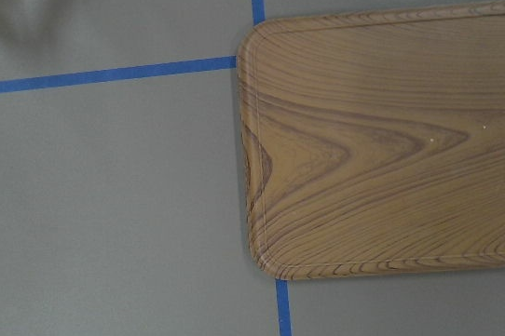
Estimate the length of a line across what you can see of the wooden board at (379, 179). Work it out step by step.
Real size ≈ 21.5 cm
Edge pixels: (369, 12), (386, 273)
Size in the image = √((386 − 369)² + (273 − 12)²) = 262 px
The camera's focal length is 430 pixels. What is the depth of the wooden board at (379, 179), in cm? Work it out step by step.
Depth = focal length × real size / size in the image = 430 × 21.5 / 262 = 35.3 cm
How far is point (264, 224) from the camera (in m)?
0.366
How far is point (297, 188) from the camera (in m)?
0.363
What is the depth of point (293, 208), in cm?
36.4
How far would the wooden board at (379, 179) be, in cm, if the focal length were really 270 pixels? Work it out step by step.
Depth = focal length × real size / size in the image = 270 × 21.5 / 262 = 22.2 cm
